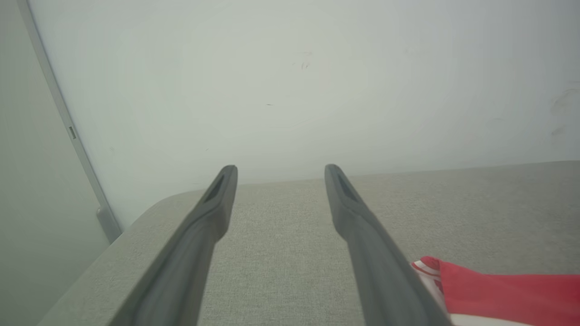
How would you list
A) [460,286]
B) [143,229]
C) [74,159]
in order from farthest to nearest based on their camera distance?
[74,159] → [143,229] → [460,286]

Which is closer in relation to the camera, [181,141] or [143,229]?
[143,229]

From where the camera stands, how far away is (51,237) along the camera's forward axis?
1.851ft

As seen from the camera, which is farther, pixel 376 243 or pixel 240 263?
pixel 240 263

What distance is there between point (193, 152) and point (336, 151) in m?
0.432

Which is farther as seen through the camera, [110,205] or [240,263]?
[110,205]

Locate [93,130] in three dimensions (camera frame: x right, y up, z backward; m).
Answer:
(-0.598, 0.074, -0.661)

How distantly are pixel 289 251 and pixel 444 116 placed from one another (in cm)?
58.2

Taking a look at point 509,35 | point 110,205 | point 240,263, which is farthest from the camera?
point 110,205

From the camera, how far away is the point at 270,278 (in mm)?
271

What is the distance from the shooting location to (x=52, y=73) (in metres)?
0.596

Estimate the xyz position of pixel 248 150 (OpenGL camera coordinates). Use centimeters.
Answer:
(-11.9, 1.4, -66.6)

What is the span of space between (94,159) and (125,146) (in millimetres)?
132

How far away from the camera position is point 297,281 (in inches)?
10.34

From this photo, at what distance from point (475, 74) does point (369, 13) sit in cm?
32.5

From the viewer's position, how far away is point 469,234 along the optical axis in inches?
11.53

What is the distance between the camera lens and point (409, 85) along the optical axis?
58.5cm

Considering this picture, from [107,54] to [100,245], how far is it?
601 millimetres

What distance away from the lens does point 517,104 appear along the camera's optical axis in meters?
0.591

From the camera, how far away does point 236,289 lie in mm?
262

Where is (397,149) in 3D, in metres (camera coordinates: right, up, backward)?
(0.318, 0.017, -0.649)

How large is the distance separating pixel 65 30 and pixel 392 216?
35.47 inches

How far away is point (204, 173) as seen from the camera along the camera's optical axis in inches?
27.54
